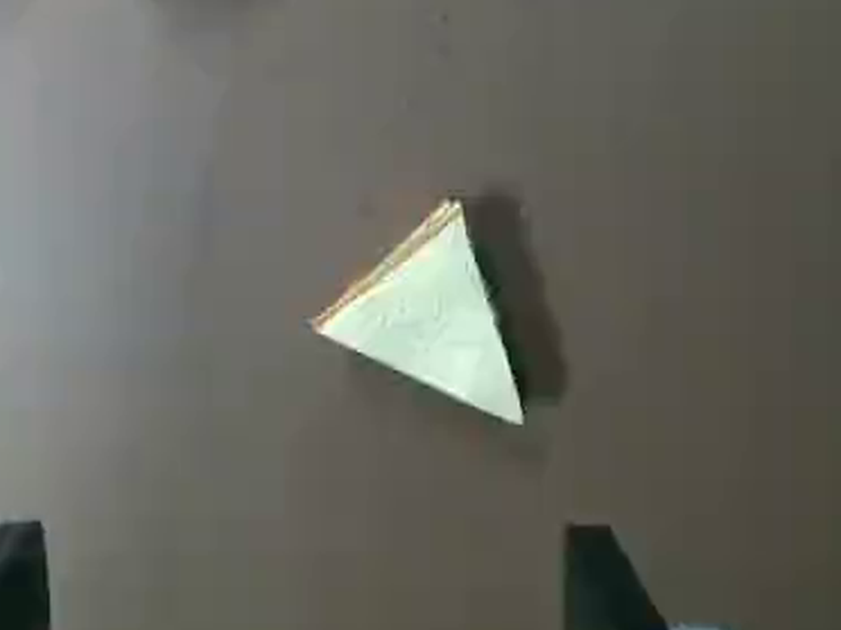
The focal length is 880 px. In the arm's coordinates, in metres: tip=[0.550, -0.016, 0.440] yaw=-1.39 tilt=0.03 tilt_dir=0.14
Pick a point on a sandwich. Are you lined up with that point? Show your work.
Sandwich: pixel (426, 315)
Spot straight below the gripper: (349, 255)
Offset right in the image ≈ 0.048 m
Offset up in the image ≈ -0.032 m
Image right, in the arm's axes = (cos(yaw), sin(yaw)) = (cos(-1.39), sin(-1.39)) = (0.180, -0.984)
Image up, in the arm's axes = (-sin(yaw), cos(yaw)) = (0.984, 0.180)
Move = offset right × image right + offset up × image up = 0.048 × (0.180, -0.984) + (-0.032) × (0.984, 0.180) = (-0.023, -0.053) m
Target = tip + move = (0.550, -0.016) + (-0.023, -0.053) = (0.527, -0.069) m
Length of the move = √((-0.023)² + (-0.053)²) = 0.058 m
Lined up (within 0.02 m)? 0.058 ≥ 0.02, so no
